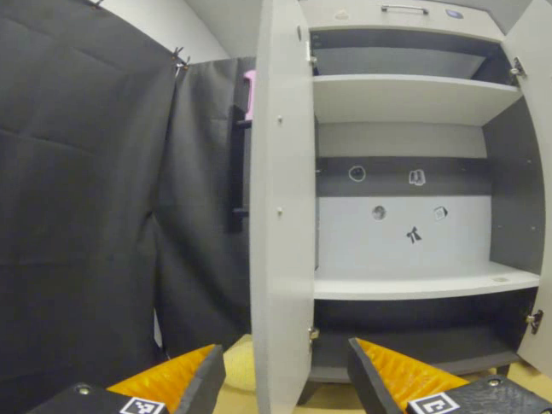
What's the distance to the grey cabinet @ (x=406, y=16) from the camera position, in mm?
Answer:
463 millimetres
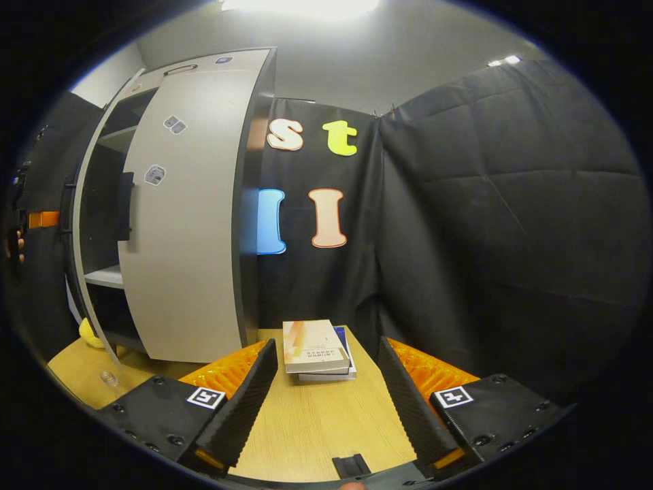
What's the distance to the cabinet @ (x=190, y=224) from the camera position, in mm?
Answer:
366 millimetres
